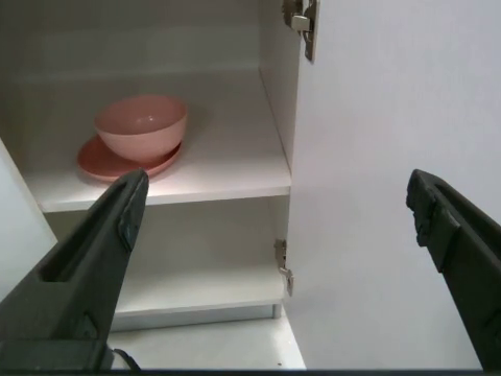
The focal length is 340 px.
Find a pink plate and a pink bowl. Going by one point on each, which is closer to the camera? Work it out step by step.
Pink plate: at (101, 163), depth ≈ 51.0 cm
Pink bowl: at (140, 124), depth ≈ 57.9 cm
Compare the depths: 51.0 < 57.9
Answer: pink plate
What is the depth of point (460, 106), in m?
0.176
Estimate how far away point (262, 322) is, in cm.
73.7
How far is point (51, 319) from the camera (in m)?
0.066
